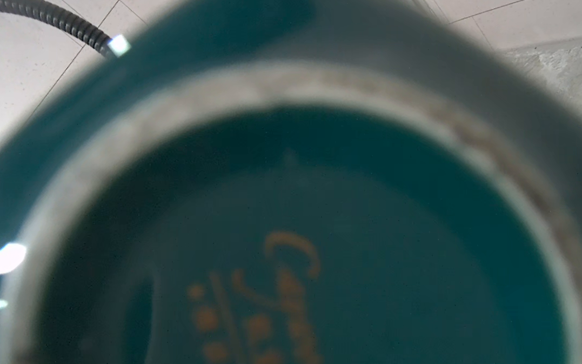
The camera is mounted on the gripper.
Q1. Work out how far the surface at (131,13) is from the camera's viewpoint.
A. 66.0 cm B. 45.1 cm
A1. A

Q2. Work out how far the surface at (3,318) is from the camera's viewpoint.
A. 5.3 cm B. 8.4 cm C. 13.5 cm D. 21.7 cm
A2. A

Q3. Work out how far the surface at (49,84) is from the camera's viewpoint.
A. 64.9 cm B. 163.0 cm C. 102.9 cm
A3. A

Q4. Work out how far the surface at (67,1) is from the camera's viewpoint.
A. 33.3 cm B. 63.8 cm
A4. B

